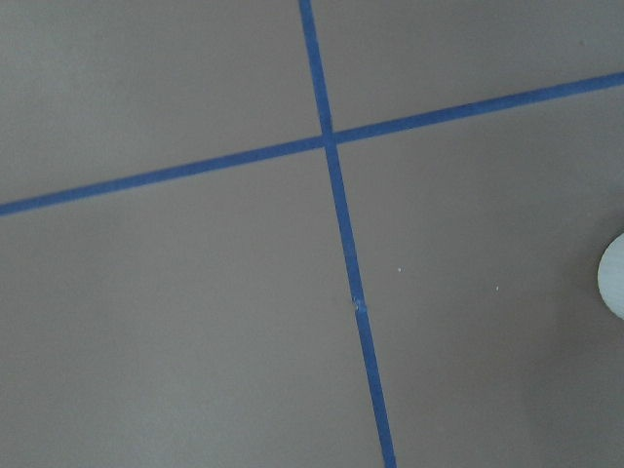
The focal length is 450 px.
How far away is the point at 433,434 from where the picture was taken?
1.227 ft

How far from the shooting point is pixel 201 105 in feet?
1.238

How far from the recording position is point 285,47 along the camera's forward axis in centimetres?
37.0

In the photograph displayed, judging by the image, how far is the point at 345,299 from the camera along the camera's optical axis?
37.5 cm

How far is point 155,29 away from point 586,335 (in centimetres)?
43.1

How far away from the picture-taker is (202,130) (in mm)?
378

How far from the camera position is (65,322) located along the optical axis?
0.394 metres

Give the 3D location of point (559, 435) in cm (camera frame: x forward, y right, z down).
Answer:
(36.6, 20.0, 16.1)

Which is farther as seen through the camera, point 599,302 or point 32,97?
point 32,97

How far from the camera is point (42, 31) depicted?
0.385m

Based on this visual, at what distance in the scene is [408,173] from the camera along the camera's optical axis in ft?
1.204

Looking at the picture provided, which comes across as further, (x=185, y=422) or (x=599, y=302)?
(x=185, y=422)

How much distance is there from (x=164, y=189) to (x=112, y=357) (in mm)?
152

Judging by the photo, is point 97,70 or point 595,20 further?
point 97,70

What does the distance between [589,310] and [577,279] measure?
0.088 ft

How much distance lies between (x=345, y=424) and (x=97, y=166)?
0.303 metres

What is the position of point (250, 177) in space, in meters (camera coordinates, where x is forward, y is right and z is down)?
(0.377, -0.052, -0.049)

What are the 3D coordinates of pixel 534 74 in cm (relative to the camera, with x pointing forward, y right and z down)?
(35.5, 17.5, -12.7)

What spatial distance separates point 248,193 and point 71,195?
0.505 feet

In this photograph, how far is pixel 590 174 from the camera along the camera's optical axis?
0.356 metres

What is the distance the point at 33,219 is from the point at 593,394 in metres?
0.489
